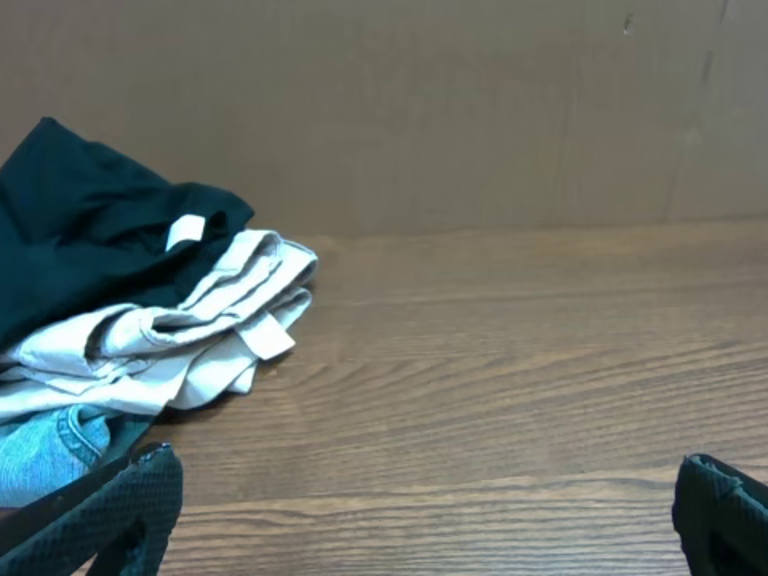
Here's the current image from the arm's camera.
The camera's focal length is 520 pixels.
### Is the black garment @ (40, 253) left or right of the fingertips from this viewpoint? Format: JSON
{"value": "left"}

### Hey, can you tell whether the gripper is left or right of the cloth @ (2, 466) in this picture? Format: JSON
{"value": "right"}

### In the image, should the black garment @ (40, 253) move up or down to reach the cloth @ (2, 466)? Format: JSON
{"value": "down"}

